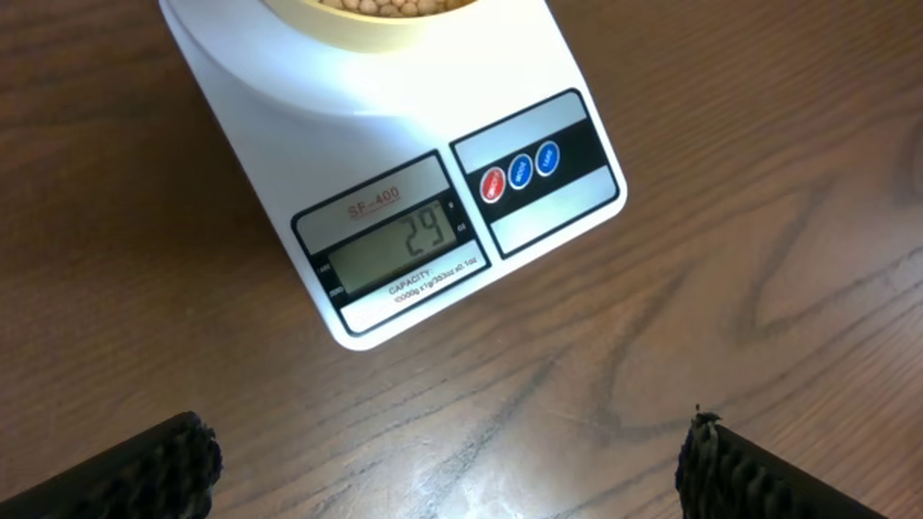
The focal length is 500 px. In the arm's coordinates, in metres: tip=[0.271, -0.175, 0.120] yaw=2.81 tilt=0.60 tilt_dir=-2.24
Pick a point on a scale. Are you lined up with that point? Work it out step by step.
Scale: pixel (426, 154)
Spot straight below the gripper: (389, 381)
Offset right in the picture: about 0.011 m
Offset up in the picture: about 0.096 m
Picture right, in the arm's axes = (cos(yaw), sin(yaw)) = (cos(2.81), sin(2.81)) = (-0.946, 0.326)
Picture up, in the arm's axes = (-sin(yaw), cos(yaw)) = (-0.326, -0.946)
Move = offset right * picture right + offset up * picture up = 0.011 * (-0.946, 0.326) + 0.096 * (-0.326, -0.946) = (-0.042, -0.087) m
Goal = tip + move = (0.271, -0.175) + (-0.042, -0.087) = (0.229, -0.262) m
Distance to move = sqrt((-0.042)^2 + (-0.087)^2) = 0.097 m
Lined up (within 0.02 m)? 0.097 >= 0.02, so no
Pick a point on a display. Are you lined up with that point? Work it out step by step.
Display: pixel (398, 244)
Spot straight below the gripper: (389, 381)
Offset right in the picture: about 0.001 m
Offset up in the picture: about 0.059 m
Picture right, in the arm's axes = (cos(yaw), sin(yaw)) = (cos(2.81), sin(2.81)) = (-0.946, 0.326)
Picture up, in the arm's axes = (-sin(yaw), cos(yaw)) = (-0.326, -0.946)
Move = offset right * picture right + offset up * picture up = 0.001 * (-0.946, 0.326) + 0.059 * (-0.326, -0.946) = (-0.020, -0.055) m
Goal = tip + move = (0.271, -0.175) + (-0.020, -0.055) = (0.251, -0.230) m
Distance to move = sqrt((-0.020)^2 + (-0.055)^2) = 0.059 m
Lined up (within 0.02 m)? 0.059 >= 0.02, so no
